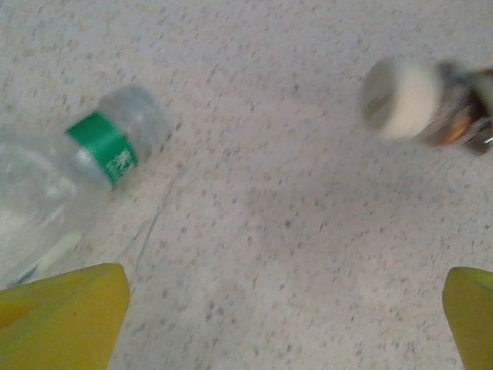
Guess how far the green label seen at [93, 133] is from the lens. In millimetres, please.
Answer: 164 mm.
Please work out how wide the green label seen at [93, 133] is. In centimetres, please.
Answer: 1.8 cm.
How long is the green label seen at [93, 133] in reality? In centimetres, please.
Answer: 3.3 cm.
